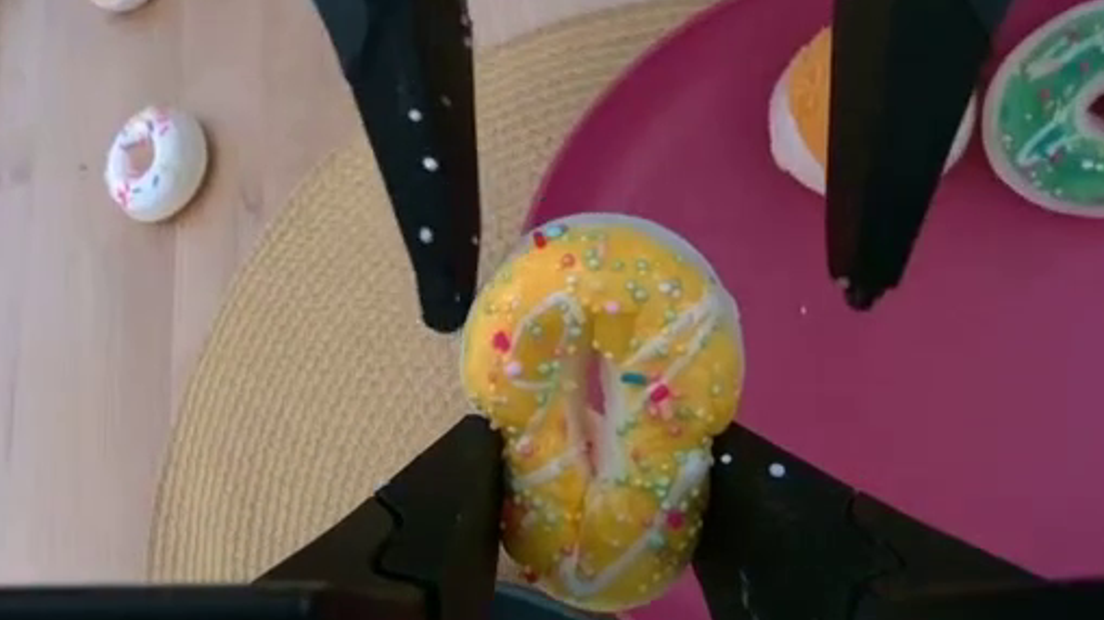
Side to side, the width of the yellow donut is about 0.033 m.
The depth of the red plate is 0.169 m.
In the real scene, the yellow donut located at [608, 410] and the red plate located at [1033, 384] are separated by 0.140 m, point to point.
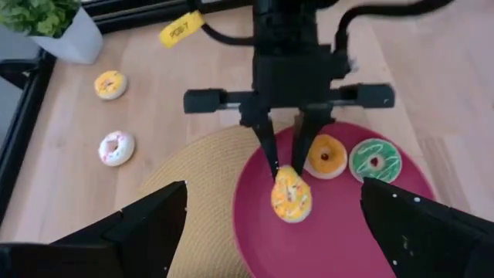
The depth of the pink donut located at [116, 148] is 0.331 m.
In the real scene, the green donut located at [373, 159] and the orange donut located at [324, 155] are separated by 0.050 m, point to point.
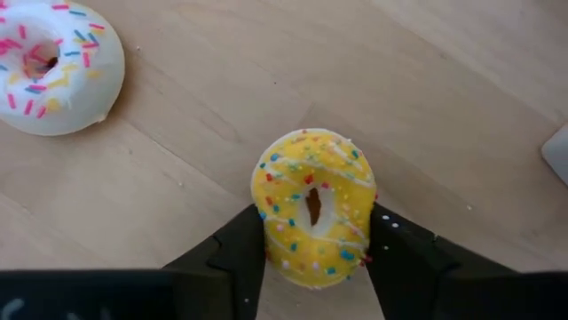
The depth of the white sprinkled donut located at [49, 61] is 0.095 m.
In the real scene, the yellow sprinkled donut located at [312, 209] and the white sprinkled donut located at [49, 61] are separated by 0.100 m, point to point.
